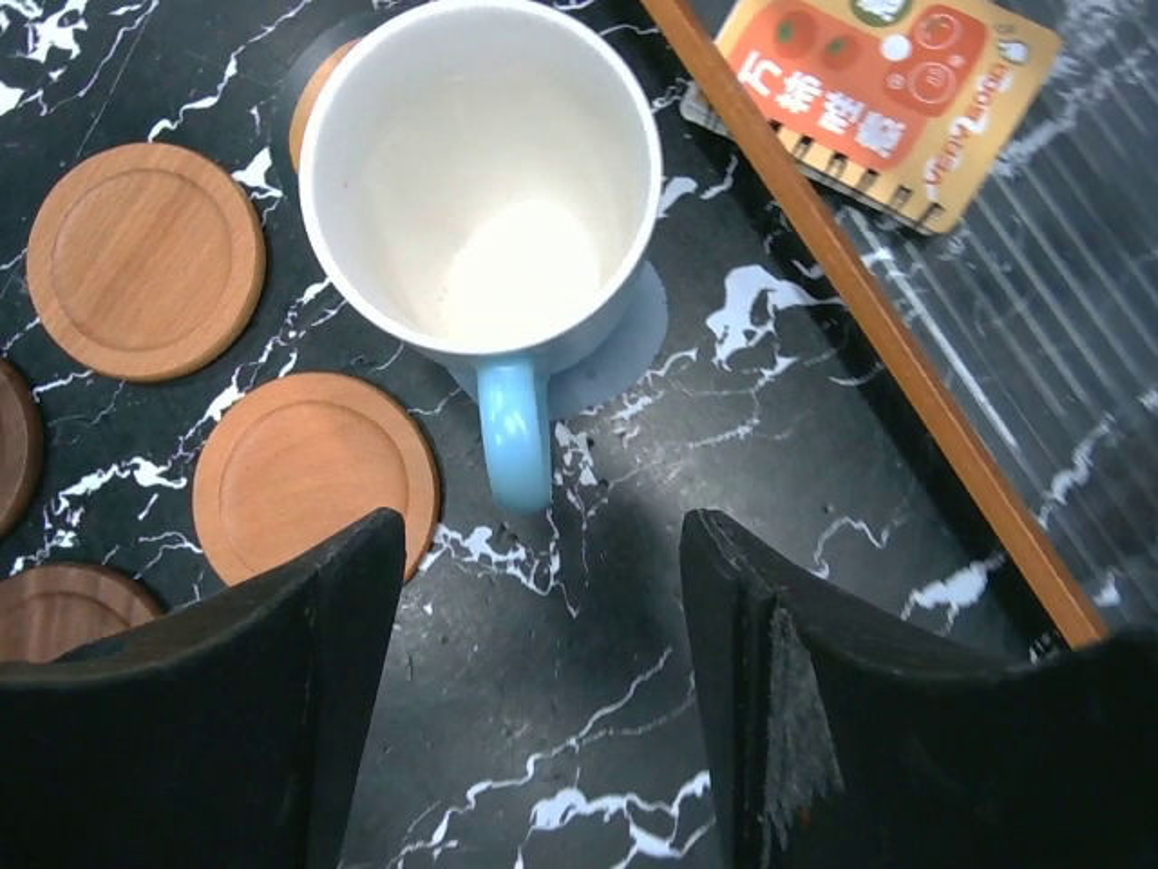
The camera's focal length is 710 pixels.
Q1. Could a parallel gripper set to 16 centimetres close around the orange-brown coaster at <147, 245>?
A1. Yep.

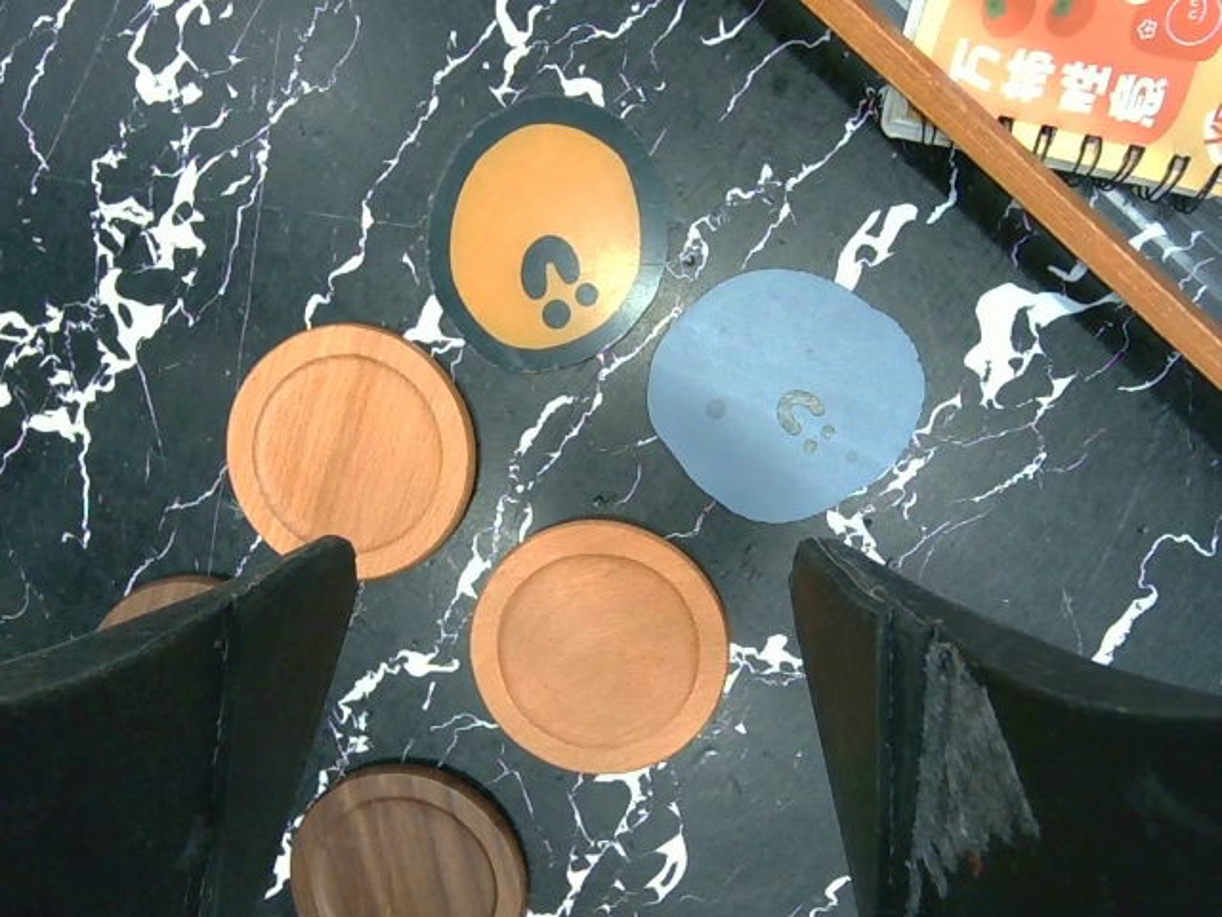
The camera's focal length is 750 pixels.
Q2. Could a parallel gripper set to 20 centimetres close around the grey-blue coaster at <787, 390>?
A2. Yep.

